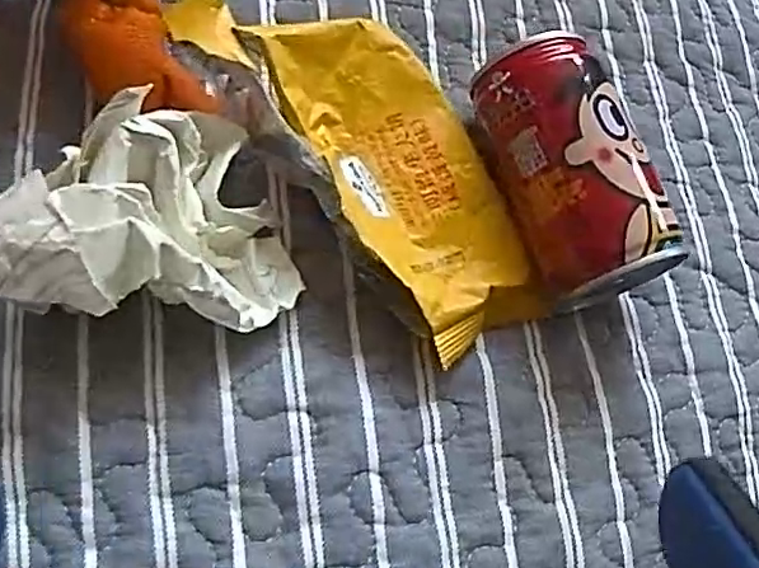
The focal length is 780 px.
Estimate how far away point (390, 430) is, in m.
0.236
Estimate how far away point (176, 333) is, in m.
0.236
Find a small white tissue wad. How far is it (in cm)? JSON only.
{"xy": [132, 211], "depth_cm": 20.4}
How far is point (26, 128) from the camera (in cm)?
24.9
